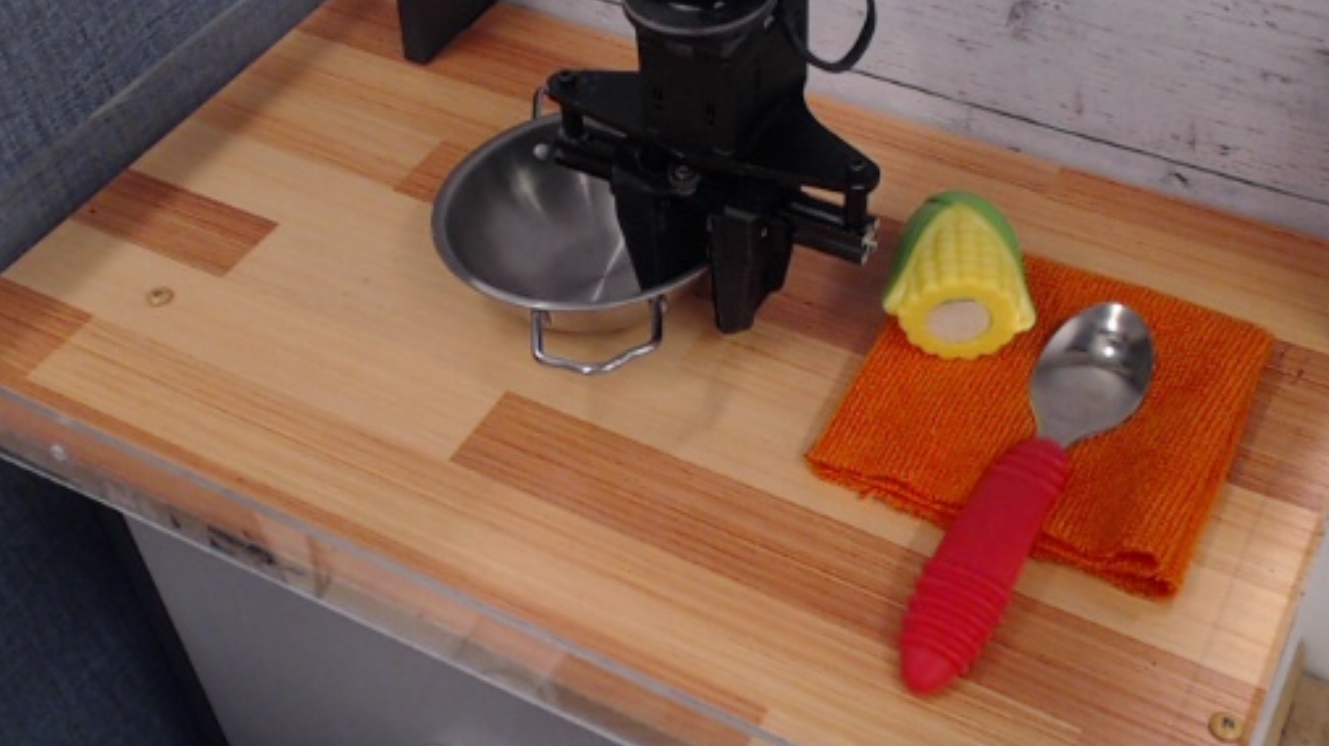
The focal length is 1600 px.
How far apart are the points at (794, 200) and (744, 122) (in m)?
0.028
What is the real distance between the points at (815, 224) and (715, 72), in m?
0.054
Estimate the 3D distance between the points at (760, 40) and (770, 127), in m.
0.027
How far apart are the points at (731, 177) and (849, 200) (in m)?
0.041
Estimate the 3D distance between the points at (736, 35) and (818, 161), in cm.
4.5
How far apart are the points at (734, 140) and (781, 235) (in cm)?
3.3
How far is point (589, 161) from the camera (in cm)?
46.8
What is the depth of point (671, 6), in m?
0.403
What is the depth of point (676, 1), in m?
0.402
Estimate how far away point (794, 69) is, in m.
0.450
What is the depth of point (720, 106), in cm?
41.8
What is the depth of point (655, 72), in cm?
42.2
